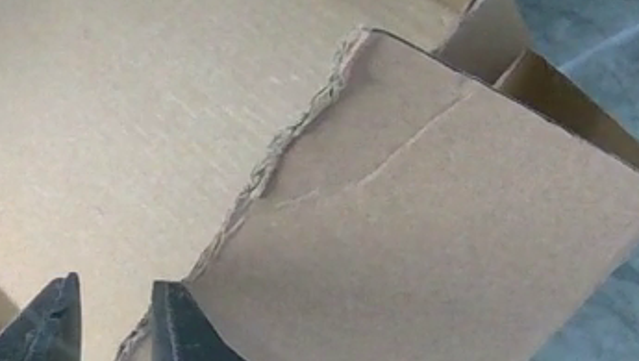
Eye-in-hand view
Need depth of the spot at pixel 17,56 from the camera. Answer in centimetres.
The depth of the spot at pixel 17,56 is 26.6 centimetres.

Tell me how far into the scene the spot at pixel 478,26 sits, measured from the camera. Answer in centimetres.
The z-distance from the camera to the spot at pixel 478,26 is 15.6 centimetres.

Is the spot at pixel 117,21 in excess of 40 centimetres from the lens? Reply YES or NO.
NO

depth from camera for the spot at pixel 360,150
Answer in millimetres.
The spot at pixel 360,150 lies at roughly 138 millimetres from the camera.

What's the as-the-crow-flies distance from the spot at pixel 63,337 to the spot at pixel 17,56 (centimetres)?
The actual distance between the spot at pixel 63,337 and the spot at pixel 17,56 is close to 18.3 centimetres.

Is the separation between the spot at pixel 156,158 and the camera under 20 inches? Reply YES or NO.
YES

